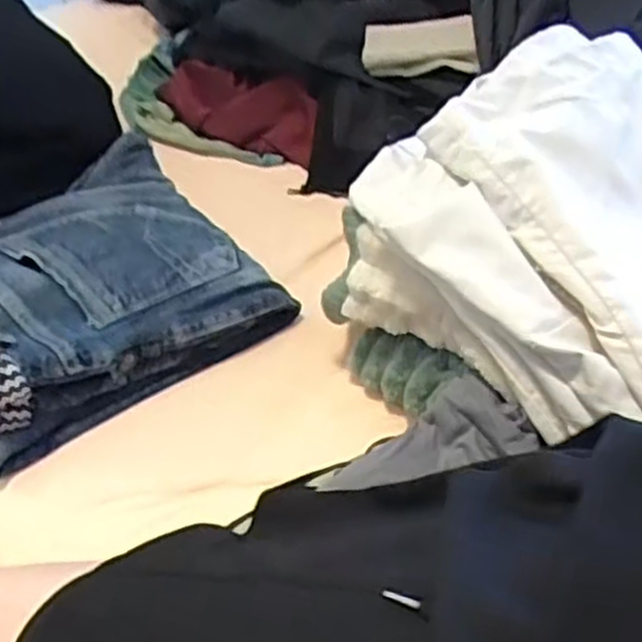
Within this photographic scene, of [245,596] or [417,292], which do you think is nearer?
[245,596]

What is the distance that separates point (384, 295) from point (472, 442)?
145 millimetres

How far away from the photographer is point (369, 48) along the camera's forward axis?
1.00 m

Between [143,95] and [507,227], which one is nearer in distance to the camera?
[507,227]

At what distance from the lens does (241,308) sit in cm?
77.5

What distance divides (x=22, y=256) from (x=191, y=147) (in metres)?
0.31

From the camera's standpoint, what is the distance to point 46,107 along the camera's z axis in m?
0.93

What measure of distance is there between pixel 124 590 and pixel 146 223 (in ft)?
1.56

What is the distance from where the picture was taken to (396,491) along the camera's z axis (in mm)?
502

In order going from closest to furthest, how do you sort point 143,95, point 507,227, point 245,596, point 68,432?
point 245,596 → point 507,227 → point 68,432 → point 143,95

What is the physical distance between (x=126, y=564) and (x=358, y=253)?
327mm

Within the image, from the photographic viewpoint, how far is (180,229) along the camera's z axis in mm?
857

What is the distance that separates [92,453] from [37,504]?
0.194ft

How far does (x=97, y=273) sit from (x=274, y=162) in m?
0.32

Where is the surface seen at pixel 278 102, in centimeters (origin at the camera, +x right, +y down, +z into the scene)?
(-4.1, -25.5, 101.6)

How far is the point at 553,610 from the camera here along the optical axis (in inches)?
12.77

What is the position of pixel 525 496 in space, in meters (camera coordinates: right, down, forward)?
(0.106, 0.091, 0.380)

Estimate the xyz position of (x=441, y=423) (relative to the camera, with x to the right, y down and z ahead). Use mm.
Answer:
(98, 83, 612)

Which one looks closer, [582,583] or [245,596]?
[582,583]

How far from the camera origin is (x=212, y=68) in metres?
1.08

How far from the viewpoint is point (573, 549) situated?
34.4cm

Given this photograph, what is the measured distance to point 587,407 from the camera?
547mm

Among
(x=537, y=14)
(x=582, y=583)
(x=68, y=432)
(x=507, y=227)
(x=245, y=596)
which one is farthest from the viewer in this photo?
(x=537, y=14)
